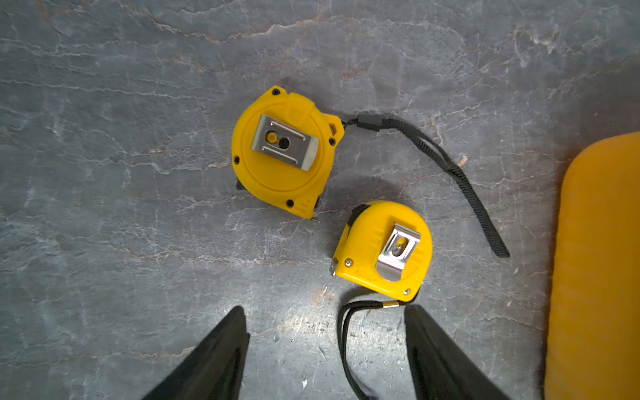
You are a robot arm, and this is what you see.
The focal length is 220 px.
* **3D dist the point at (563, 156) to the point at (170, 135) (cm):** 29
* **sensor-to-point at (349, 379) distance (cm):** 16
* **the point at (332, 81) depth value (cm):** 15
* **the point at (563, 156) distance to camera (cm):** 18
